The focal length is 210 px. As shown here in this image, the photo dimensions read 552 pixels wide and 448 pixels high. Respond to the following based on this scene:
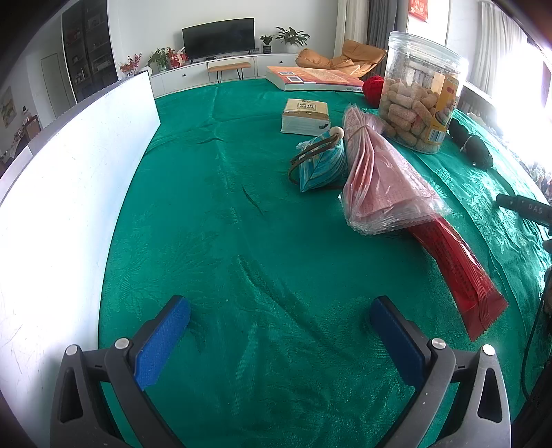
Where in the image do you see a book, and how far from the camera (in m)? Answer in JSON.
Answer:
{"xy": [314, 78], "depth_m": 0.364}

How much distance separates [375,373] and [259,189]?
16.0 centimetres

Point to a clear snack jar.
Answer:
(421,93)

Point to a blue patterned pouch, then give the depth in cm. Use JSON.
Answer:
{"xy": [319, 164], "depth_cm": 15.6}

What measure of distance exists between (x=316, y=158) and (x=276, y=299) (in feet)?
0.348

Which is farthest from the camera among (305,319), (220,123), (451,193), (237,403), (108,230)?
(220,123)

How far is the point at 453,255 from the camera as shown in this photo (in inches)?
4.08

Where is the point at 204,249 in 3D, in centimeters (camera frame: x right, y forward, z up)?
(-5.2, 14.3, -0.9)

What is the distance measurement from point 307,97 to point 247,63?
8.252 feet

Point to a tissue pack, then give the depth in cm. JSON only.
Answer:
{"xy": [305, 115], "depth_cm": 21.9}

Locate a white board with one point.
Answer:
(69, 193)

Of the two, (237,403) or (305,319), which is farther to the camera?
(305,319)

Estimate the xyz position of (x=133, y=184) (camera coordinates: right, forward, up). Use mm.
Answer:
(-159, 189, 57)

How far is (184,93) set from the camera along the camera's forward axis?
1.254 ft

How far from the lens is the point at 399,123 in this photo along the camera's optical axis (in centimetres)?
22.8

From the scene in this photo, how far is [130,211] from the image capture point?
16.6 cm

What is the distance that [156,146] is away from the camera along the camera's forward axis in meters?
0.233

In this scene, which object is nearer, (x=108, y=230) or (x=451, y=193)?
(x=108, y=230)

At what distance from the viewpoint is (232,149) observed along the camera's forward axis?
0.713 ft

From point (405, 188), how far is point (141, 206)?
0.220 meters

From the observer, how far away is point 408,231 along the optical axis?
14.9cm

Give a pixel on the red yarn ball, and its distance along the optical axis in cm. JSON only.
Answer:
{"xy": [374, 86], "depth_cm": 31.0}

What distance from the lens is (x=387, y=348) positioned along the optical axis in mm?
86
